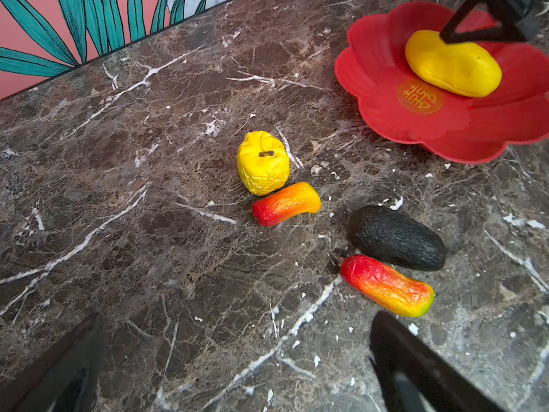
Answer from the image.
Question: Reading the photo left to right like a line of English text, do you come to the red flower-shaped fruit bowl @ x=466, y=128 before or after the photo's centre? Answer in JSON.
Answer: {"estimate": "after"}

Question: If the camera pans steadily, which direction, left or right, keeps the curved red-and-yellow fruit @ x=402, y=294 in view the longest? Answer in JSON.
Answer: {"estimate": "right"}

